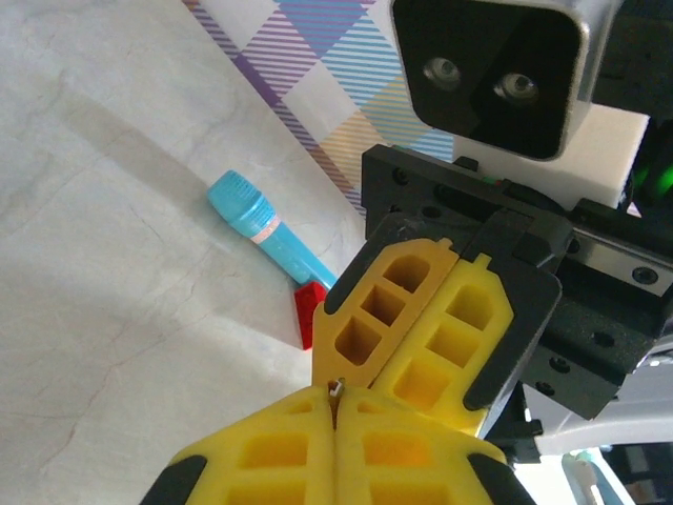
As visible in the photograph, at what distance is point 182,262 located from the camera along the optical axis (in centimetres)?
36.1

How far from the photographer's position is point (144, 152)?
0.39 meters

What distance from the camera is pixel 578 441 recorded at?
330 mm

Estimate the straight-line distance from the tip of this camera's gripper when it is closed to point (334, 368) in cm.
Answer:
1.3

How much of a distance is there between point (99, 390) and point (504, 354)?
270 millimetres

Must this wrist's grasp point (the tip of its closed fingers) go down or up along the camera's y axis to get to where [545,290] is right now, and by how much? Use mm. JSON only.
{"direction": "up", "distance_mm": 26}

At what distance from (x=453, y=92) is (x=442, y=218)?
0.131 ft

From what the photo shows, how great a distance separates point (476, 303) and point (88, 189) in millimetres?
327

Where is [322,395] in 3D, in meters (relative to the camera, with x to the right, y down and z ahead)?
(-0.002, 0.029, 0.085)

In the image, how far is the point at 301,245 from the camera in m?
0.43

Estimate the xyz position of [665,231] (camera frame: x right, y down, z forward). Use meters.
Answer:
(0.091, -0.006, 0.111)

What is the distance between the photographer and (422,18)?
0.09 m

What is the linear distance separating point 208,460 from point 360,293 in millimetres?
60

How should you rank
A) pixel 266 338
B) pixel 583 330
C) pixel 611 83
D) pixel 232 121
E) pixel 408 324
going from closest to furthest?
pixel 611 83 → pixel 408 324 → pixel 583 330 → pixel 266 338 → pixel 232 121

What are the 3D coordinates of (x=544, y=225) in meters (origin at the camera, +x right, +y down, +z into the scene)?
(0.058, -0.008, 0.111)

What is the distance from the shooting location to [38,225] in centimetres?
29.0

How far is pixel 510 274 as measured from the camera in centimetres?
10.5

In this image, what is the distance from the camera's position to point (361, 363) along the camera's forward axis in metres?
0.11

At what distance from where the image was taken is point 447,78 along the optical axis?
97 mm

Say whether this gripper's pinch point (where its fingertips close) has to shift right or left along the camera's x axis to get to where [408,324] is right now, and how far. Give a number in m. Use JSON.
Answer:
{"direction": "right", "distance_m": 0.019}

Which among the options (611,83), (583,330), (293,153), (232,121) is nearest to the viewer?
(611,83)

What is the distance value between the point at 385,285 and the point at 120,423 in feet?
0.80

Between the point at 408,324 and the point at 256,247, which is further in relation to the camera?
the point at 256,247

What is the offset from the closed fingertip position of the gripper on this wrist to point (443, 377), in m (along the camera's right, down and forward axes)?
(0.026, -0.006, 0.004)

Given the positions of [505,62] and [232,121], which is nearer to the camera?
[505,62]

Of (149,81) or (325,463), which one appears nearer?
(325,463)

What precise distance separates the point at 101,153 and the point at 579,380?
0.38 m
